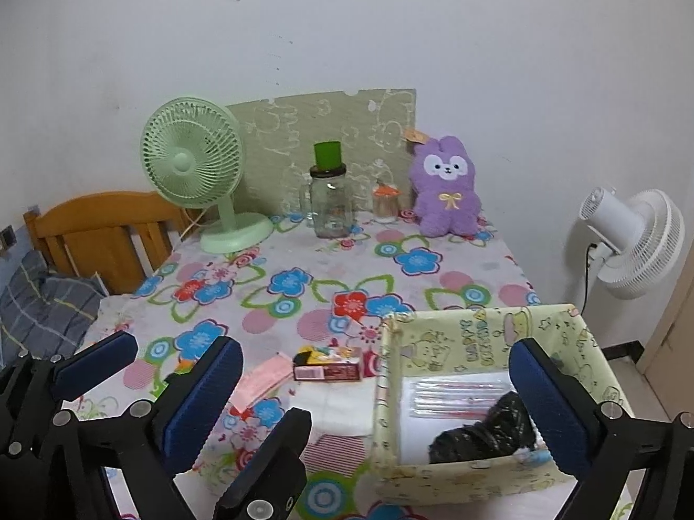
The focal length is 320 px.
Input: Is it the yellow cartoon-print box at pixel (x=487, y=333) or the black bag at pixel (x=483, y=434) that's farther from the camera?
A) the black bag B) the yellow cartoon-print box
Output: B
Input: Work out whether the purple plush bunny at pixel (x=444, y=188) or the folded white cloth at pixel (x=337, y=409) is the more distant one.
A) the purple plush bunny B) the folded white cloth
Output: A
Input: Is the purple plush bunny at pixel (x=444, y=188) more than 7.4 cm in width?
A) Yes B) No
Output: A
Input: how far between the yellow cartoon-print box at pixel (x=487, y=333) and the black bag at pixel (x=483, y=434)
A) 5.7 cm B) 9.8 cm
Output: B
